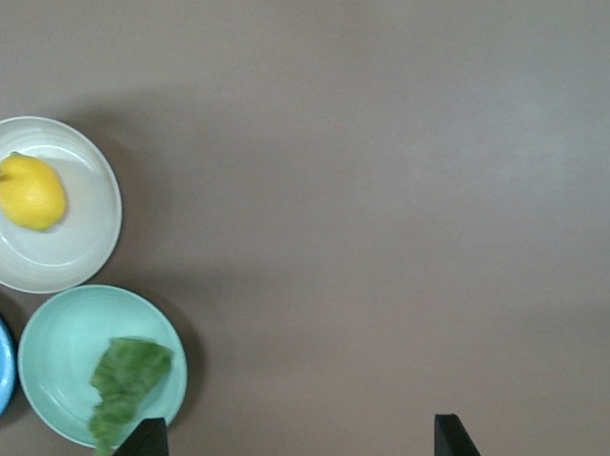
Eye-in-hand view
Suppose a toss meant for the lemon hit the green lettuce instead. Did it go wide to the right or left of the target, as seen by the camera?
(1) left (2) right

2

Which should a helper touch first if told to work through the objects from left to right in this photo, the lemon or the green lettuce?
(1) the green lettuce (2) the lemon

2

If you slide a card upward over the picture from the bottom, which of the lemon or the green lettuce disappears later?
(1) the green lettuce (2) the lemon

2

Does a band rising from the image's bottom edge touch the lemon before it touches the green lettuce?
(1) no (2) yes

1

